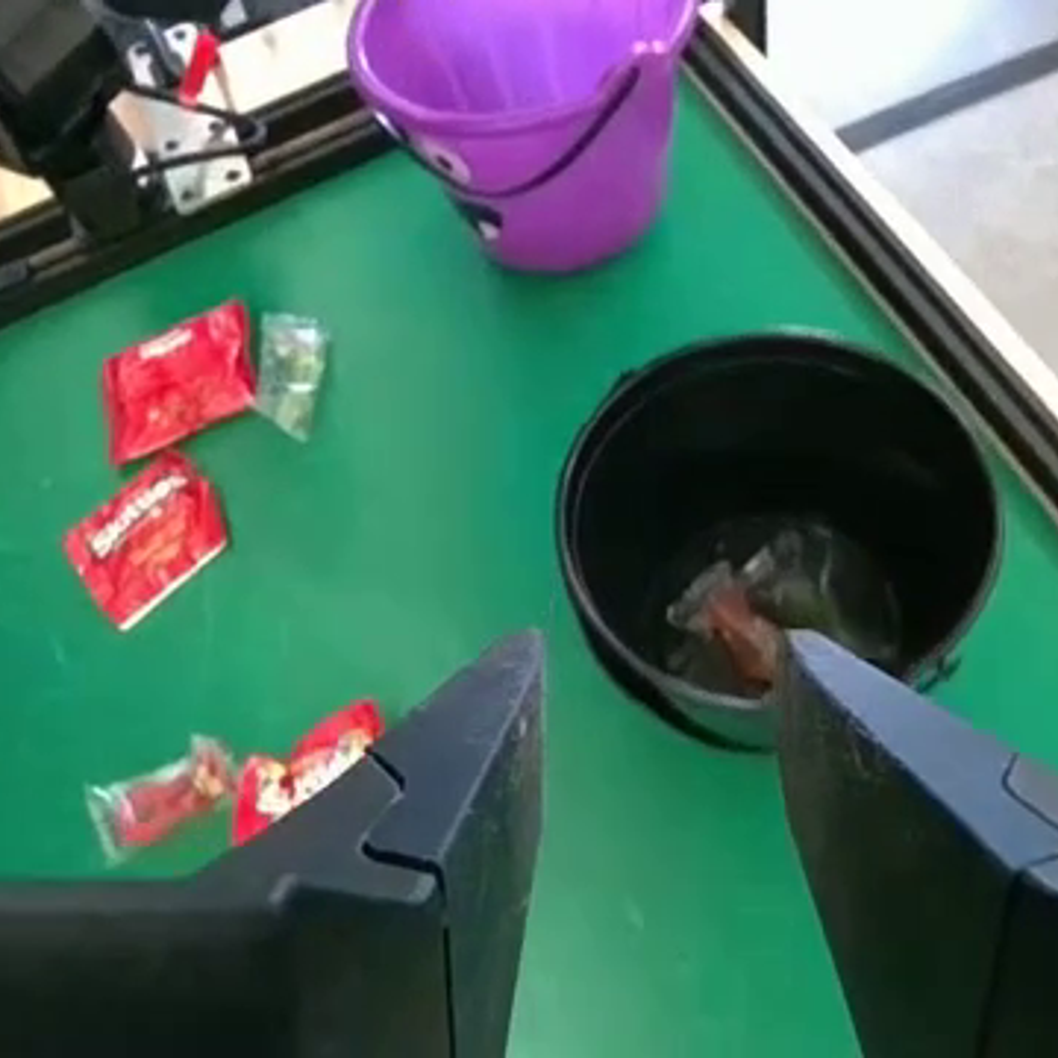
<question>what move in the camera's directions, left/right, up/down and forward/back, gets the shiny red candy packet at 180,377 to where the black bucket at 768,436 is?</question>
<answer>301 millimetres to the right / 45 millimetres down / 137 millimetres back.</answer>
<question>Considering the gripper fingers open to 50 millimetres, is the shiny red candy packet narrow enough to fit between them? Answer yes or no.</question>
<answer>No.</answer>
